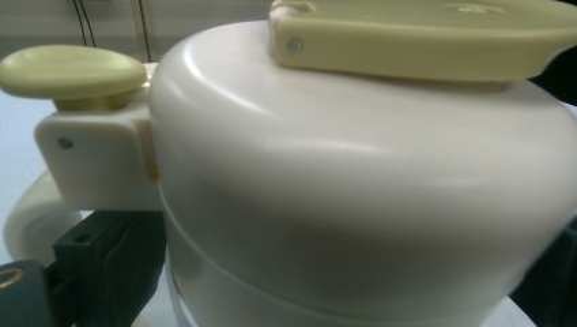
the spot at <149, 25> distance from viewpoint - 129 centimetres.
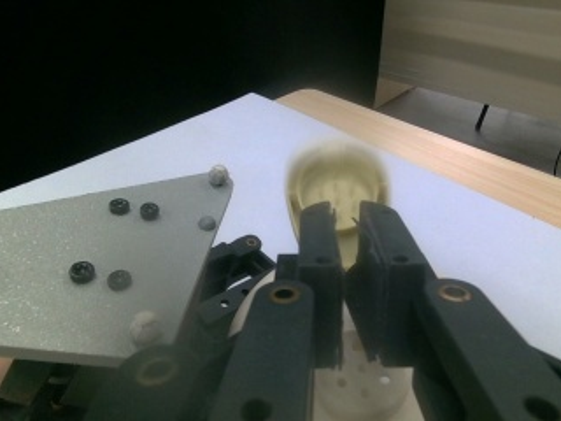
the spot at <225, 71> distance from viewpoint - 108 centimetres.
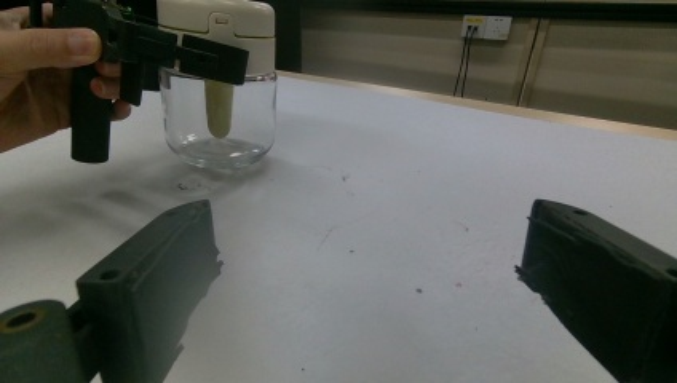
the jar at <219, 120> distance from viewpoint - 25 centimetres.
